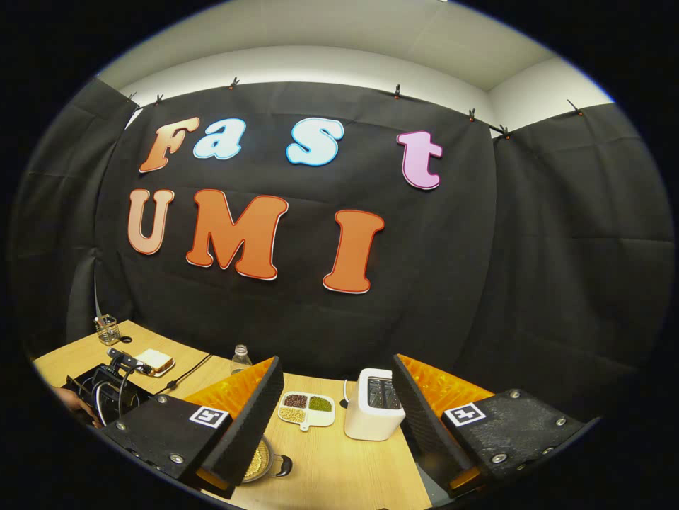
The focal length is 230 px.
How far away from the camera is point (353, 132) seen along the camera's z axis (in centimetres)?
71.3

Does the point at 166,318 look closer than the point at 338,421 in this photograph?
No

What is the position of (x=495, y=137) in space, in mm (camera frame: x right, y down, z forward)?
(690, -610, 735)

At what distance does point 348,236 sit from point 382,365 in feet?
1.932

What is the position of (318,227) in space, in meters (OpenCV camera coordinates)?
(-0.067, -0.106, 0.759)

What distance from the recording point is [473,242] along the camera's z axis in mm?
763

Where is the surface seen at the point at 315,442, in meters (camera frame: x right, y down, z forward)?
(-0.056, 0.536, 0.404)

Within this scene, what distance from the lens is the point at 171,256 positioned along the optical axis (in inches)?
29.60

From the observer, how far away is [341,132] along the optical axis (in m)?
0.709

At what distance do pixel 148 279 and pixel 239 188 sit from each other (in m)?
0.617

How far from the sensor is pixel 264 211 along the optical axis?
73.8 centimetres

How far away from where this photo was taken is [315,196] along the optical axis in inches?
29.39

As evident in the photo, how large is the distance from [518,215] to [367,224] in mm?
586

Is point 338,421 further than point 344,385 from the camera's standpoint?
No

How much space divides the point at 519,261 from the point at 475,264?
18.0 centimetres

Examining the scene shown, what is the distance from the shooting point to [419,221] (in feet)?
2.520

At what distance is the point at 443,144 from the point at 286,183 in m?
0.601

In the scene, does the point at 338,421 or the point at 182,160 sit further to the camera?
the point at 182,160

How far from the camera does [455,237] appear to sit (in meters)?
0.766

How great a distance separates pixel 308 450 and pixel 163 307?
2.894 feet

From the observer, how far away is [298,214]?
749 millimetres
